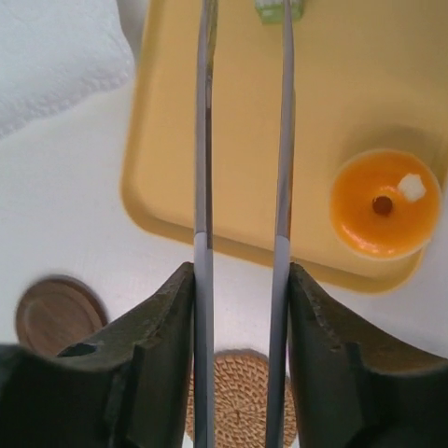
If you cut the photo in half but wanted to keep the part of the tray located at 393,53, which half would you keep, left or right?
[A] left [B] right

B

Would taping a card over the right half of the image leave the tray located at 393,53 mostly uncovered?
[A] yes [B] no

B

